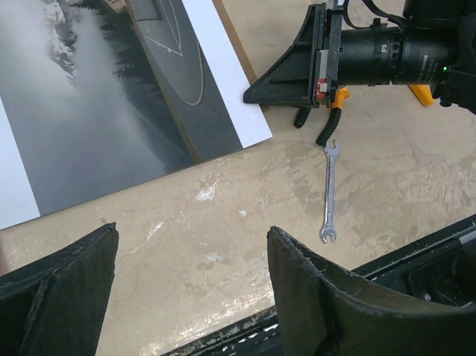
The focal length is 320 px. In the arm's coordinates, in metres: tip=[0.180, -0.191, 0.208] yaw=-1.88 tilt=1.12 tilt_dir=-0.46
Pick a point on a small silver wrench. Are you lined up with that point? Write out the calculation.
Small silver wrench: at (329, 232)
Spot straight below the gripper: (143, 249)
Gap right in the image ≈ 0.225 m
Gap up in the image ≈ 0.024 m
Image right, in the arm's axes = (cos(yaw), sin(yaw)) = (cos(-1.88), sin(-1.88)) = (-0.304, -0.953)
Image up, in the arm's axes = (-sin(yaw), cos(yaw)) = (0.953, -0.304)
Move = gap right × image right + gap up × image up = 0.225 × (-0.304, -0.953) + 0.024 × (0.953, -0.304) = (-0.046, -0.222) m
Goal = tip + move = (0.180, -0.191) + (-0.046, -0.222) = (0.134, -0.413) m
Distance to move = √((-0.046)² + (-0.222)²) = 0.227 m
Lined up (within 0.02 m)? 0.227 ≥ 0.02, so no
